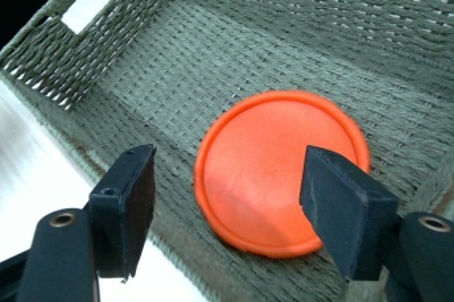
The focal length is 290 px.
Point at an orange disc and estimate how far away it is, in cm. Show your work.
Location: (280, 169)
Edges: (230, 243), (323, 97)
Apparent span = √((323 − 230)² + (243 − 97)²) = 173 px
Actual span ≈ 15.1 cm
Depth = focal length × actual span ÷ apparent span = 290 × 15.1 ÷ 173 = 25.3 cm
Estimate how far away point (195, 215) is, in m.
0.28
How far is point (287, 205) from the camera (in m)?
0.24
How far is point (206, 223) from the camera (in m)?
0.27
